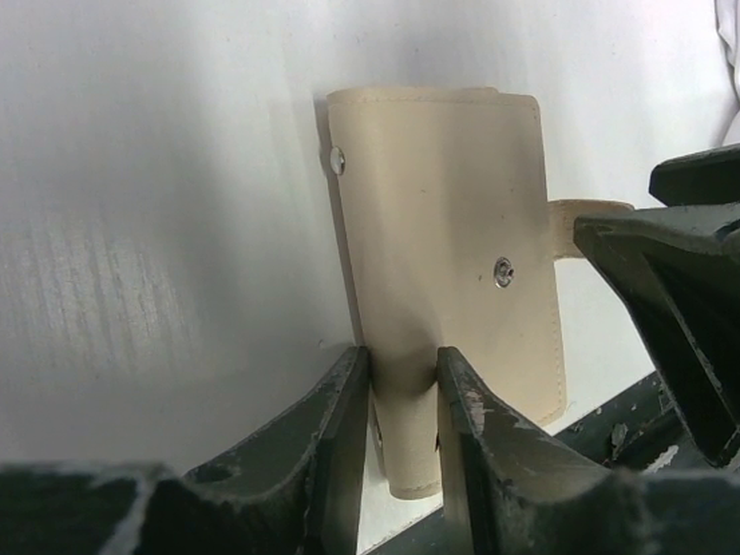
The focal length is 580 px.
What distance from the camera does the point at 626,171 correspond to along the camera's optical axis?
0.250m

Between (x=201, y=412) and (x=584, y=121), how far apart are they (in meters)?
0.185

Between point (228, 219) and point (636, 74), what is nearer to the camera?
point (228, 219)

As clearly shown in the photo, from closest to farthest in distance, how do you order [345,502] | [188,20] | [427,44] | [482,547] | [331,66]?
1. [482,547]
2. [345,502]
3. [188,20]
4. [331,66]
5. [427,44]

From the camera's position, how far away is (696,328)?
0.131 m

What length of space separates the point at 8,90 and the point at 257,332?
6.6cm

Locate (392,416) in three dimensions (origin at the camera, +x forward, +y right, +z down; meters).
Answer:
(0.148, 0.006, 0.036)

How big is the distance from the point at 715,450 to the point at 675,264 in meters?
0.046

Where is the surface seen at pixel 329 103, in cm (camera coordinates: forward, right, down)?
(14.0, -0.9, -4.2)

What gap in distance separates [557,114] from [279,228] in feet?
0.431

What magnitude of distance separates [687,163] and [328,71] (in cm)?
10.6

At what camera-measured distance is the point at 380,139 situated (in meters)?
0.138

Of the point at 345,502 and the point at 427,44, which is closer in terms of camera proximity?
the point at 345,502

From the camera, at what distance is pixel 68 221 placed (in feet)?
0.364

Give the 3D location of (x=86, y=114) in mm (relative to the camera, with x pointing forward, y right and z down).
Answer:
(113, -54, -31)

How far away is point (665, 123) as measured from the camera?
0.277 m

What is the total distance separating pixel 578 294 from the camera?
22.3 cm

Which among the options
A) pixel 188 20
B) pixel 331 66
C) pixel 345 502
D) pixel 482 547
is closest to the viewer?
pixel 482 547

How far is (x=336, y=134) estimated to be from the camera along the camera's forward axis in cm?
14.0

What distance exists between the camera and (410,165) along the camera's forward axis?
0.471ft

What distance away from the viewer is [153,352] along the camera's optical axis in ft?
0.392

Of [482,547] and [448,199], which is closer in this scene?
[482,547]

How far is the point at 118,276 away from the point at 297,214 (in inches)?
1.72
